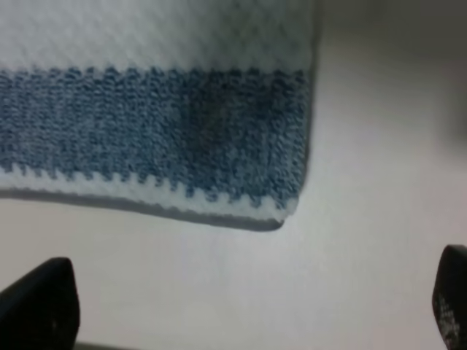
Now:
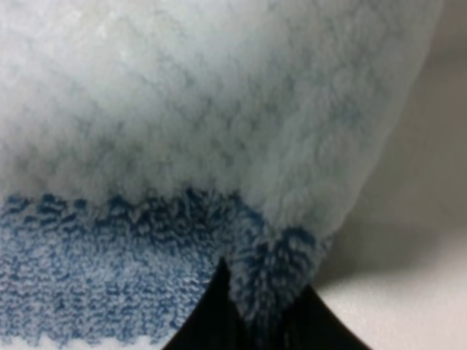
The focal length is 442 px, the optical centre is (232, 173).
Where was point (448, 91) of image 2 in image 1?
out of view
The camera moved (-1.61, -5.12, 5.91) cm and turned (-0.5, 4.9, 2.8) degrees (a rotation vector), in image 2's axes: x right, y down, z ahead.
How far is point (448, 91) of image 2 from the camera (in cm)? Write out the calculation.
In image 1: out of view, so can't triangulate
Depth by eye ≈ 9.0 cm
